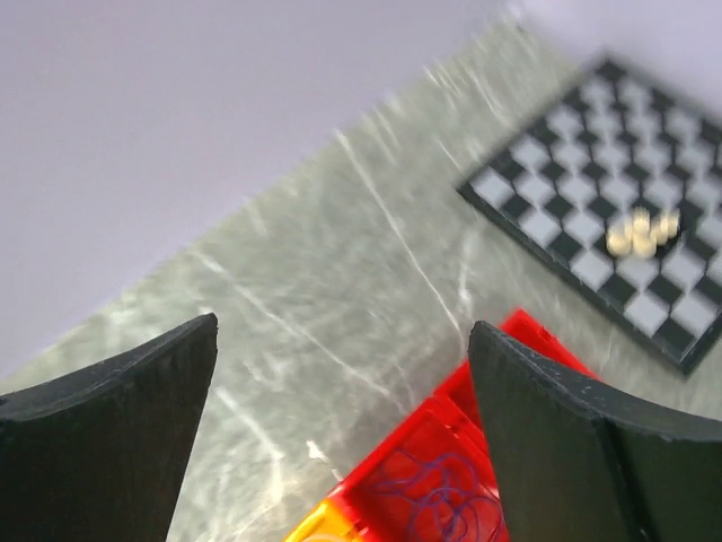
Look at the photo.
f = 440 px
Prompt: Give me the depth of point 73,182. Tell me briefly.
Response: The depth of point 73,182 is 378 mm.

Prompt: Of point 130,360 and point 546,268, which one is farther from the camera? Tell me briefly.
Response: When point 546,268 and point 130,360 are compared by camera distance, the farther is point 546,268.

Prompt: Depth reading at point 121,250? Tell me briefly.
Response: The camera is separated from point 121,250 by 474 mm.

Prompt: For this image, is the camera closer to point 385,507 or not, when compared with point 689,246?
Response: yep

Prompt: Distance of point 364,28 from the lens? Tell me briefly.
Response: Point 364,28 lies at roughly 484 mm from the camera.

Prompt: What is the direct line distance between point 364,28 and point 546,268? Tell me briefly.
Response: The Euclidean distance from point 364,28 to point 546,268 measures 336 mm.

Prompt: how far away is point 689,246 from point 121,250
Tell me briefly.
Response: A string stretched from point 121,250 to point 689,246 would measure 632 mm.

